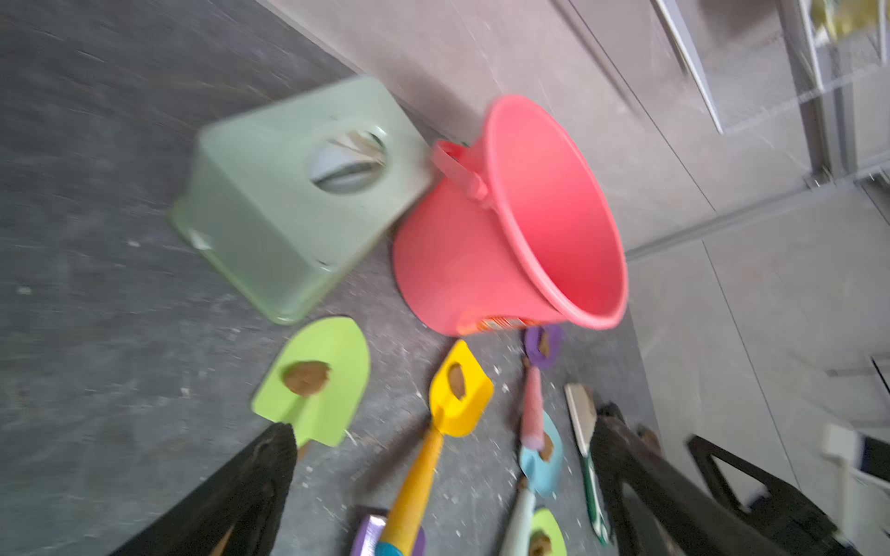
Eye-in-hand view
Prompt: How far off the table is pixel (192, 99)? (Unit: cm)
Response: 0.0 centimeters

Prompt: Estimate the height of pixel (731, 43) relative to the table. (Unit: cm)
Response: 33.1 centimeters

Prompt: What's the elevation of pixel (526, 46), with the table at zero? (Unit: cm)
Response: 14.8 centimeters

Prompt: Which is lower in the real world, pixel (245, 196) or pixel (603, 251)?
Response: pixel (245, 196)

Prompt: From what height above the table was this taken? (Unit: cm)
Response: 28.4 centimeters

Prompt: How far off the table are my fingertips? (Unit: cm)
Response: 20.0 centimeters

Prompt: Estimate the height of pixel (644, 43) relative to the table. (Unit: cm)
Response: 25.4 centimeters

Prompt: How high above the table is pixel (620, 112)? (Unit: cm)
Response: 18.5 centimeters

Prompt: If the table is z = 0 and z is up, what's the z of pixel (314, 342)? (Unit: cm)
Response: 0.0 centimeters

